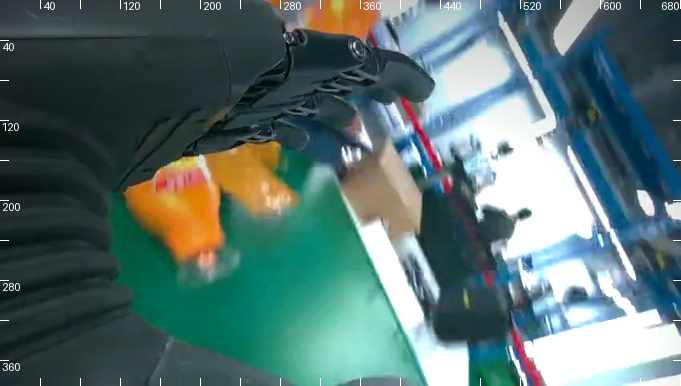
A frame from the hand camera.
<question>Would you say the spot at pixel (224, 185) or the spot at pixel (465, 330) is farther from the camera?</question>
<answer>The spot at pixel (465, 330).</answer>
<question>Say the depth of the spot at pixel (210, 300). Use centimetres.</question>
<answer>36.3 centimeters.</answer>
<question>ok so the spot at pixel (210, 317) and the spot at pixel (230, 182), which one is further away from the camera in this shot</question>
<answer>The spot at pixel (230, 182).</answer>
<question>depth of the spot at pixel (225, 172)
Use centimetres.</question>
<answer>45.7 centimeters.</answer>
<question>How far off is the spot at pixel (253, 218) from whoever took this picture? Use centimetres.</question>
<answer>49.2 centimeters.</answer>
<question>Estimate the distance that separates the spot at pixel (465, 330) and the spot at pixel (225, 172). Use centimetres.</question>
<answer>79.4 centimeters.</answer>
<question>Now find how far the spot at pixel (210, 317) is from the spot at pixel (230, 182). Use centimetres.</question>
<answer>17.9 centimeters.</answer>
